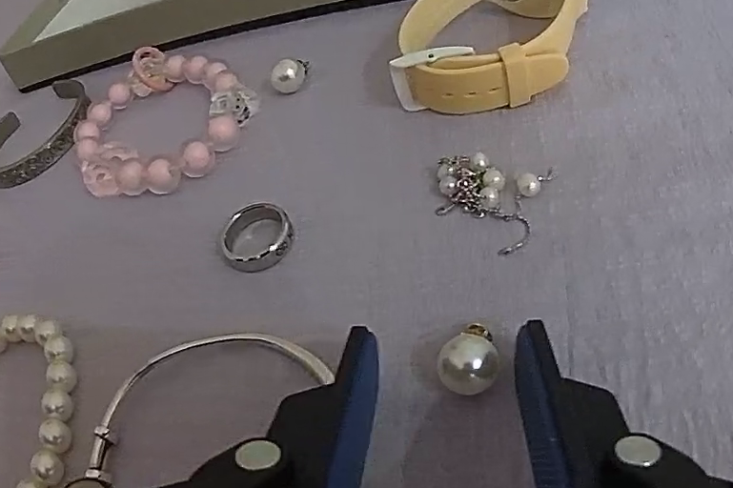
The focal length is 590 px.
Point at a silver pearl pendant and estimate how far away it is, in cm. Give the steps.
Position in the image: (467, 359)
Edges: (443, 384), (494, 343)
Size in pixels = sqrt((494 - 443)**2 + (384 - 343)**2) = 65 px
Physical size ~ 1.4 cm
Distance from the camera = focal length * physical size / size in pixels = 590 * 1.4 / 65 = 12.7 cm
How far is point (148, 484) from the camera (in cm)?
11.6
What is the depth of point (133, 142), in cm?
21.0
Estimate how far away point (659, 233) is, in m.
0.146
